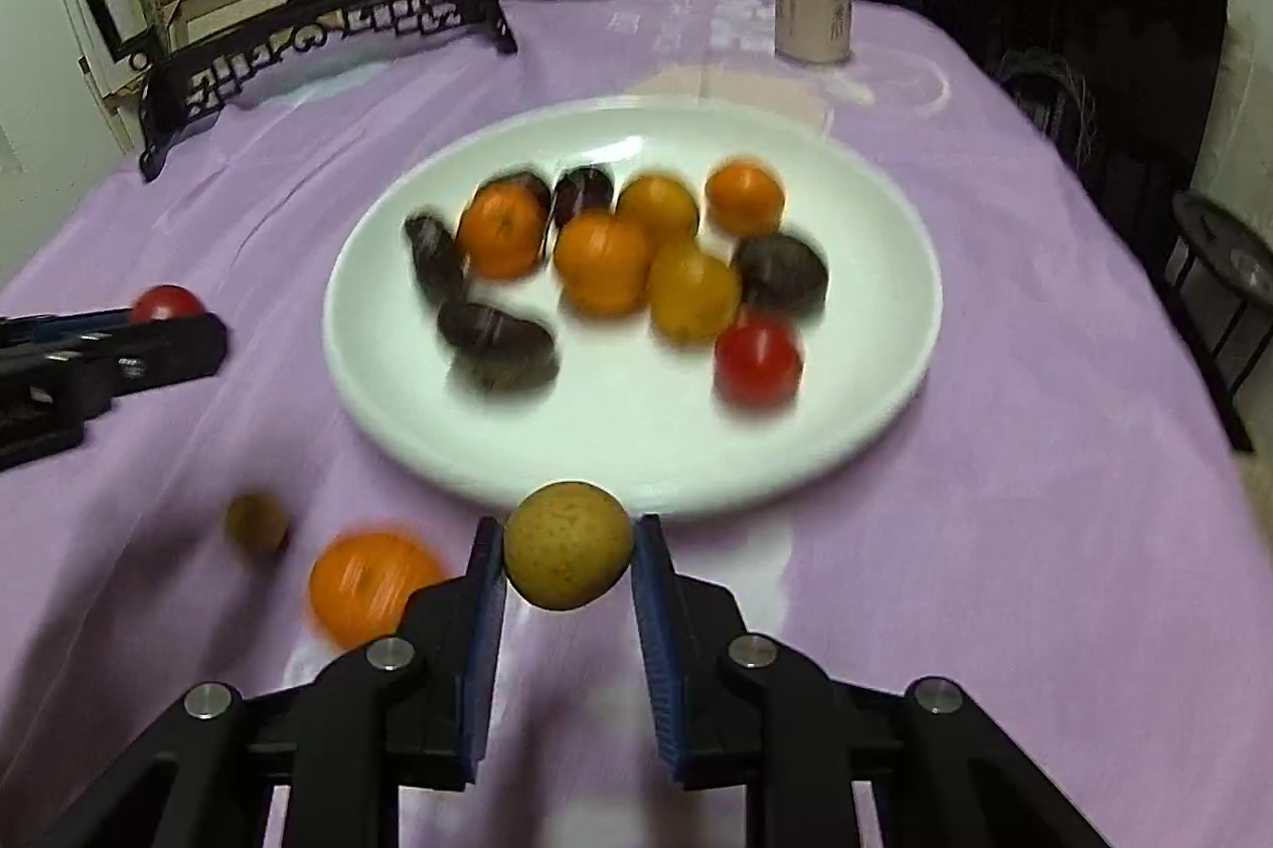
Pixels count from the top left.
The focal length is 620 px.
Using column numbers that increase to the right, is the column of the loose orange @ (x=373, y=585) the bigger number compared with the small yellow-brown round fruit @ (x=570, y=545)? no
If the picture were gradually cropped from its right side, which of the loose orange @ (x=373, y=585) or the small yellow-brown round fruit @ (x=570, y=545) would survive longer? the loose orange
